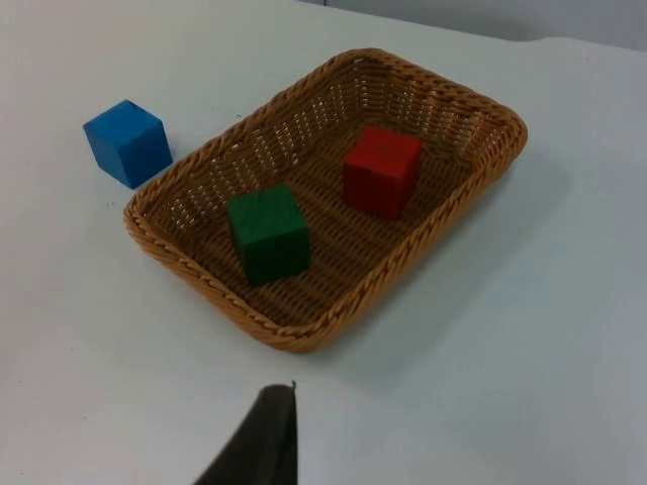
deeper object, the surface at x=155, y=133 vs the surface at x=206, y=449 - The surface at x=155, y=133
deeper object, the surface at x=476, y=124 vs the surface at x=272, y=451 - The surface at x=476, y=124
deeper object, the surface at x=181, y=197 vs the surface at x=364, y=300 - The surface at x=181, y=197
